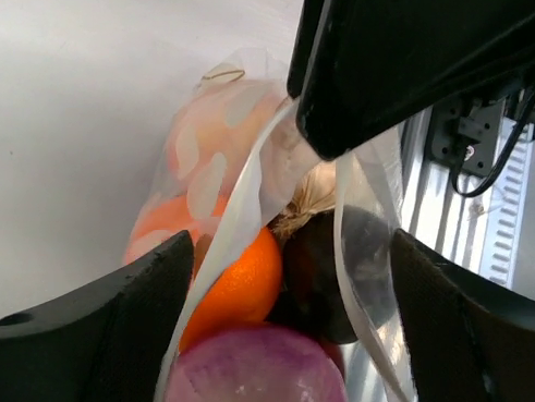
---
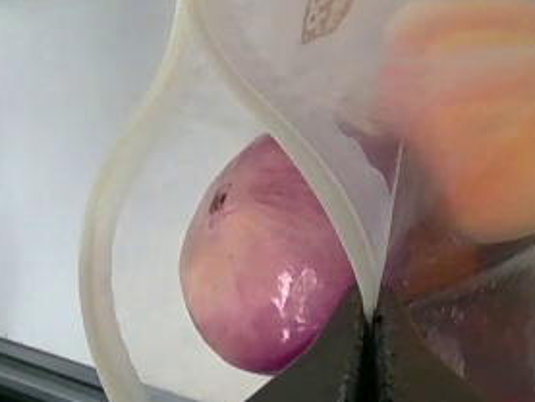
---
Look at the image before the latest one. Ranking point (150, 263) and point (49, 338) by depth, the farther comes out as point (150, 263).
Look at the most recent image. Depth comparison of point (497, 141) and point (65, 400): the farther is point (65, 400).
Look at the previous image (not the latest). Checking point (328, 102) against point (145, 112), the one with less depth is point (328, 102).
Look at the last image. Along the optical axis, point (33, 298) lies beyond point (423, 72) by 0.318 m.
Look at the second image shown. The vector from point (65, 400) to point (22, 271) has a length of 0.108 m.
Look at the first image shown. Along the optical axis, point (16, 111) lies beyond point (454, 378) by 0.216 m.
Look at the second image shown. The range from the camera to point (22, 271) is 0.592 m.
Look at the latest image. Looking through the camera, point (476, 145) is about 0.262 m away.
